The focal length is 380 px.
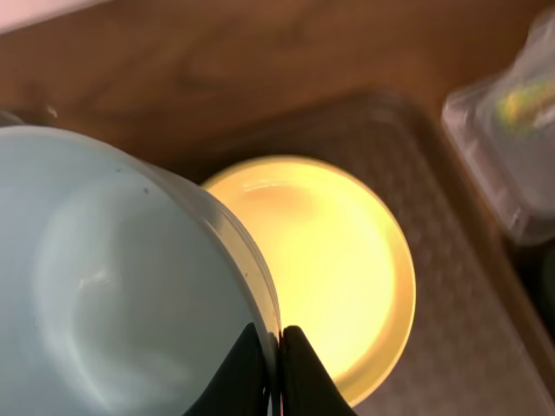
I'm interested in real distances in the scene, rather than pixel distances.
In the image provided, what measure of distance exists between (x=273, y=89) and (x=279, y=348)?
0.938ft

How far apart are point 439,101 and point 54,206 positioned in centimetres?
31.9

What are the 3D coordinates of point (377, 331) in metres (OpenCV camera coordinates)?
(0.075, 0.092, 0.284)

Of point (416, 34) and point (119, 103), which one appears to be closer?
point (119, 103)

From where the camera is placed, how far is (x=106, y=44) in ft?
1.112

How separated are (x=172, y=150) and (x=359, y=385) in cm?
23.2

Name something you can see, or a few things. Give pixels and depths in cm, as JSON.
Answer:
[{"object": "light-blue bowl", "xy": [74, 289], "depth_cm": 14.3}]

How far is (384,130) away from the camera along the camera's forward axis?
330 mm

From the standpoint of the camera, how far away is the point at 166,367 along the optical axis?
0.464 feet

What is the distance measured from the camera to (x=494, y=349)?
0.289m

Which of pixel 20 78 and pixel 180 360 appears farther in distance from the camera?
pixel 20 78

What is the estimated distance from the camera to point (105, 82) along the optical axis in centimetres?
33.0

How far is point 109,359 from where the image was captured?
0.471 feet

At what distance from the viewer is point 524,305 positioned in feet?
0.939

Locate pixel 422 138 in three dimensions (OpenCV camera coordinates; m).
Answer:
(0.124, -0.060, 0.325)

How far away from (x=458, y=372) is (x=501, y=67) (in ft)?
0.897

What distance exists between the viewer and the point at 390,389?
0.915ft

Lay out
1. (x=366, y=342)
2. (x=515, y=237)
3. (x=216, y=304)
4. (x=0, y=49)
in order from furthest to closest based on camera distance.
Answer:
1. (x=0, y=49)
2. (x=515, y=237)
3. (x=366, y=342)
4. (x=216, y=304)
